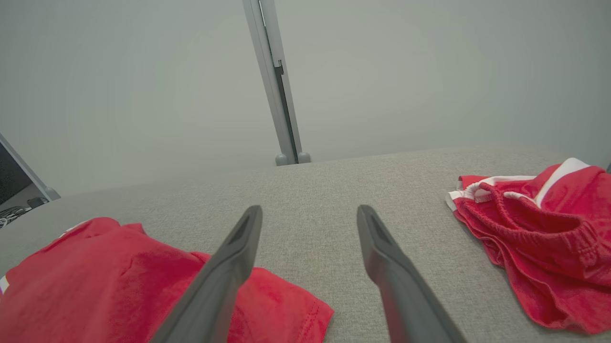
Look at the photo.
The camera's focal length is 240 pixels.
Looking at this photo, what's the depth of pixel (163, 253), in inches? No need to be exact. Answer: I'd estimate 6 inches.
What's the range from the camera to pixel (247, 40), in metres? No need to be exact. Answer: 0.59 metres or so.
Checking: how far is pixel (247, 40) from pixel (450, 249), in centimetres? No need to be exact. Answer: Approximately 64 centimetres.
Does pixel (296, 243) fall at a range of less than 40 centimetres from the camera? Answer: yes
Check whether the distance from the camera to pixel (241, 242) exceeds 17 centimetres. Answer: no
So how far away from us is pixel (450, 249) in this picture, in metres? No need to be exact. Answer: Looks like 0.22 metres.
